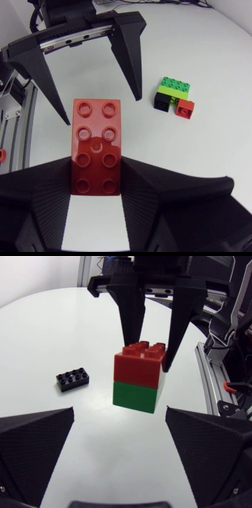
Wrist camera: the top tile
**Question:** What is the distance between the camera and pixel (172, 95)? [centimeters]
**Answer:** 29.9 cm

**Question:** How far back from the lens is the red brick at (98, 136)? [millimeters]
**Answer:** 97 mm

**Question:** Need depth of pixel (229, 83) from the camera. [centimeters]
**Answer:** 33.7 cm

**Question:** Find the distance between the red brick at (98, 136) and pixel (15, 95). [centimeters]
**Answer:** 32.7 cm

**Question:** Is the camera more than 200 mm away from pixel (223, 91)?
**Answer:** Yep

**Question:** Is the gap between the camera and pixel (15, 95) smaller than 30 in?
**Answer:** Yep

